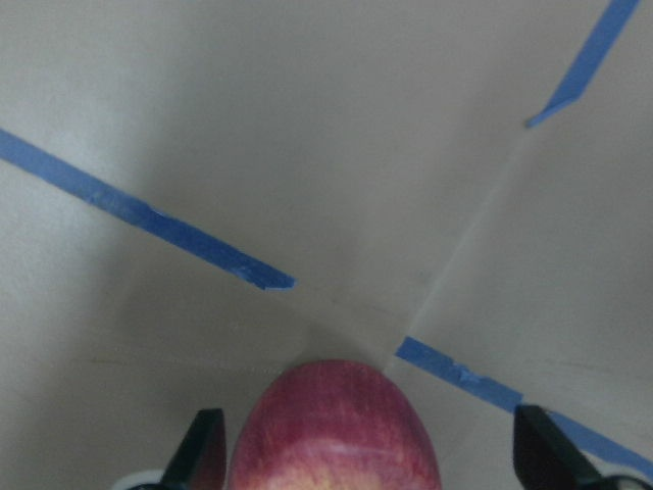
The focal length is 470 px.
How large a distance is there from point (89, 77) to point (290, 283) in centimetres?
10.5

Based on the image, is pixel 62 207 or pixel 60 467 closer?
pixel 62 207

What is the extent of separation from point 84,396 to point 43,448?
30mm

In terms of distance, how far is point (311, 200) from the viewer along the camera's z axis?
181mm

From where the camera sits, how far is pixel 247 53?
0.170 m

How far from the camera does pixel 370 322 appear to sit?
19.1cm

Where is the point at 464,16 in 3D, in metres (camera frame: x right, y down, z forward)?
(0.049, -0.083, 0.170)

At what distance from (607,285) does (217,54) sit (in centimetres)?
17.6

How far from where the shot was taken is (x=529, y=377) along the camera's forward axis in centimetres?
19.8

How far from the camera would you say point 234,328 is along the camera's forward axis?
0.622 feet

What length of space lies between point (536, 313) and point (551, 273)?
1.8 centimetres

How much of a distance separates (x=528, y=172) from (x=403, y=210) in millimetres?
50

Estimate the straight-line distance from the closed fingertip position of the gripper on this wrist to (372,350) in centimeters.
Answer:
3.7

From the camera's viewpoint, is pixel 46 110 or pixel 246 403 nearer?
pixel 46 110

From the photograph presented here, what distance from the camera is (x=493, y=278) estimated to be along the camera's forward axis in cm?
18.9

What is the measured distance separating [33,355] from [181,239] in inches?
3.04

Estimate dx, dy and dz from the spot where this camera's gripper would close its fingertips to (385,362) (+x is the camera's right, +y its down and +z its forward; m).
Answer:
(0.011, -0.010, 0.035)

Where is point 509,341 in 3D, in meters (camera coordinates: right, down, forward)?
(0.074, 0.039, 0.194)

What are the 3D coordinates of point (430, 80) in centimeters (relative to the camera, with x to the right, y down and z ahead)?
(3.7, -6.1, 17.4)

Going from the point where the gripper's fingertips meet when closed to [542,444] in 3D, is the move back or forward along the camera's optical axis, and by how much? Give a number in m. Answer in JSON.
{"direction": "back", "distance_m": 0.036}

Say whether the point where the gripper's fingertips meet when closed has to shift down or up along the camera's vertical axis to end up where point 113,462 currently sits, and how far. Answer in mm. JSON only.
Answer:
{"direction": "down", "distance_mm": 33}

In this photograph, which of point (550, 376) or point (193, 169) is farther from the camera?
point (550, 376)

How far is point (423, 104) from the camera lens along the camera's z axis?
0.577 ft

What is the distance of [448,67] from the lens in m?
0.174

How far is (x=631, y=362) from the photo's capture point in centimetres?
19.8
